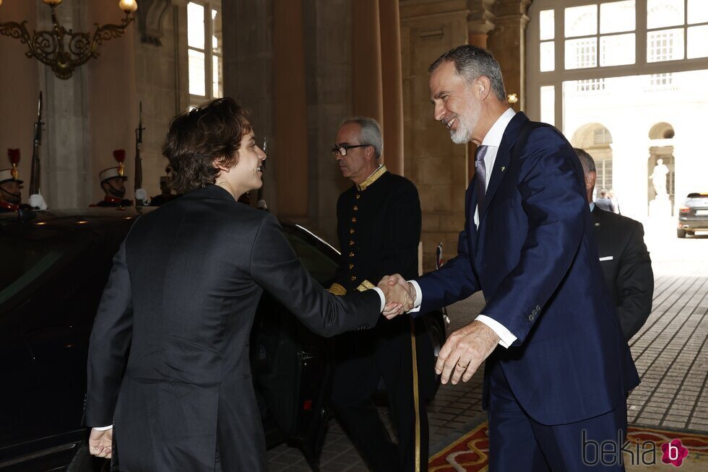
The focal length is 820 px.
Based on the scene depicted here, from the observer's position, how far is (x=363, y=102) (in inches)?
452

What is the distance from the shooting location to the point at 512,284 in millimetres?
2447

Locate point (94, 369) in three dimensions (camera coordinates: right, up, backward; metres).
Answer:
(-0.83, -0.43, -2.62)

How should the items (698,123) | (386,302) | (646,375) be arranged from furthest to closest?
(698,123) > (646,375) > (386,302)

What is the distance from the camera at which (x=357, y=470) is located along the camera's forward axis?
4832 mm

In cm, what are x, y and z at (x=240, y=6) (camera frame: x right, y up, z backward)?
(-157, 319, -1137)

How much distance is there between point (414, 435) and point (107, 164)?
7438 millimetres

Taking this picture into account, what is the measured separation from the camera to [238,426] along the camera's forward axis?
248 centimetres

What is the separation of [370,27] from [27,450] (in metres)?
9.47

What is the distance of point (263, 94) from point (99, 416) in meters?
8.92

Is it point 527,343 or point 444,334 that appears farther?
point 444,334

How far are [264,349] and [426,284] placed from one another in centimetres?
114

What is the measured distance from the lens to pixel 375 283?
4.36 metres

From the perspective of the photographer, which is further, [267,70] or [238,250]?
[267,70]

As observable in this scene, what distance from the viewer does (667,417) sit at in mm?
5953

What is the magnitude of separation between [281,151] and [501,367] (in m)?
8.80

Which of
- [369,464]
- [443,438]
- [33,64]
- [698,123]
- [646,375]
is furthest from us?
[698,123]

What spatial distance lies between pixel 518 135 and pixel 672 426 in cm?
369

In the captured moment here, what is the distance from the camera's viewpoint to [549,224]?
251 centimetres

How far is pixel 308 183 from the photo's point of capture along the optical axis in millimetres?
11594

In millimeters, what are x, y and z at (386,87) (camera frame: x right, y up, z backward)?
(531, 2451, -13484)

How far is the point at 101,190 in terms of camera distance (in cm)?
1061

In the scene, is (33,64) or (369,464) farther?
(33,64)
